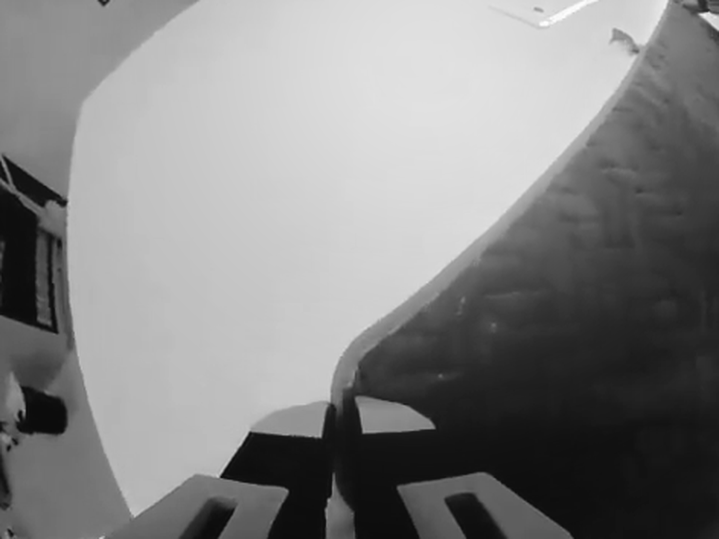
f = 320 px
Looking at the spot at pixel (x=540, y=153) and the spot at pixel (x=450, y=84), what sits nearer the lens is the spot at pixel (x=540, y=153).
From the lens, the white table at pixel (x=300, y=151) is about 184mm away.
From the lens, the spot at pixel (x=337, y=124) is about 185mm away.
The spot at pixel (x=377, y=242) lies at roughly 152mm from the camera.
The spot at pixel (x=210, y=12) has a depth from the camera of 350mm.
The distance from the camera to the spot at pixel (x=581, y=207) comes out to 129mm.
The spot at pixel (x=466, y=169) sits 154mm from the camera.
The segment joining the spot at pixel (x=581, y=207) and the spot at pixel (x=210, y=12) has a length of 553mm.
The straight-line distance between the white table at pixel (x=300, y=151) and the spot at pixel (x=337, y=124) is 29mm.
